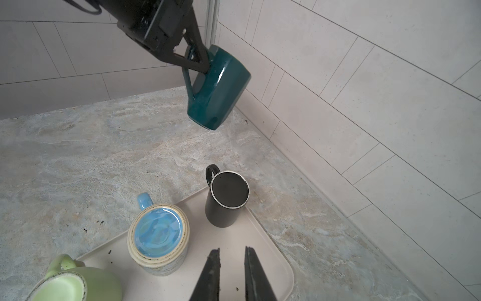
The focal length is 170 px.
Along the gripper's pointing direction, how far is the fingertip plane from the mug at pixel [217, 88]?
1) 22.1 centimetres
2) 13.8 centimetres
1

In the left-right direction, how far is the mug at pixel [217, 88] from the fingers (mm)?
left by 19 millimetres

